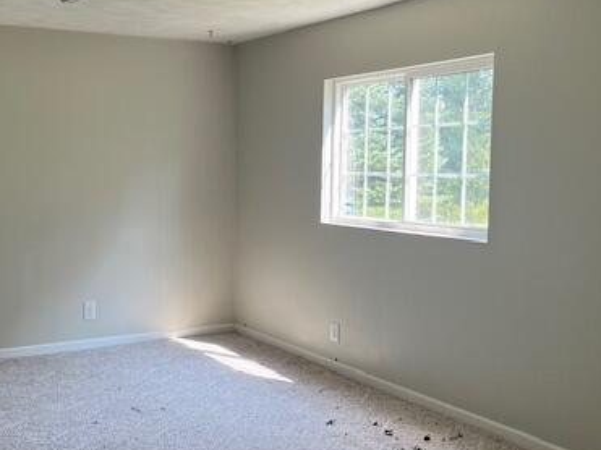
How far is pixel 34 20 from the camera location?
471cm

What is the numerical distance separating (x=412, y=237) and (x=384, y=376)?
88cm

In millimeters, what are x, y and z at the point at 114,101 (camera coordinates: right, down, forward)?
(-1354, -902, 5447)

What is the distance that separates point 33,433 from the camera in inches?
147

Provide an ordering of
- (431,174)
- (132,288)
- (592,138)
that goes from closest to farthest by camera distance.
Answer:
(592,138)
(431,174)
(132,288)

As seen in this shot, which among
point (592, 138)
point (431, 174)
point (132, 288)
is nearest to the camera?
point (592, 138)

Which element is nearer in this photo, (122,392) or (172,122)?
(122,392)

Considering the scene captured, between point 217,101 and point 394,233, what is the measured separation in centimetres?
208

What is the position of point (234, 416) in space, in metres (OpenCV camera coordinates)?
(-0.36, 1.04, 4.09)

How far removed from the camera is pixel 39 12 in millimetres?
4417

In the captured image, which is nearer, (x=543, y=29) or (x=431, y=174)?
(x=543, y=29)

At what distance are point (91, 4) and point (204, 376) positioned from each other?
237cm

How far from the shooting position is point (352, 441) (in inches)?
150

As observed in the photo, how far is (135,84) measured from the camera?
5531mm

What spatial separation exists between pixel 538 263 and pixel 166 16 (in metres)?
2.59

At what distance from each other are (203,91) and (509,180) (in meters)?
2.80

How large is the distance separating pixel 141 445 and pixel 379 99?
8.25 feet

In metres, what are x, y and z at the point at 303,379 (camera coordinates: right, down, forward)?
(0.02, 0.98, 4.83)

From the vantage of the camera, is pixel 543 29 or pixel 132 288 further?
pixel 132 288

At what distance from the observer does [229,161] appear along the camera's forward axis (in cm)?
601

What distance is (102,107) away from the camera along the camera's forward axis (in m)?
5.40

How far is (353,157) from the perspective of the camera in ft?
16.6

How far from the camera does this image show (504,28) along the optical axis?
3.83 m
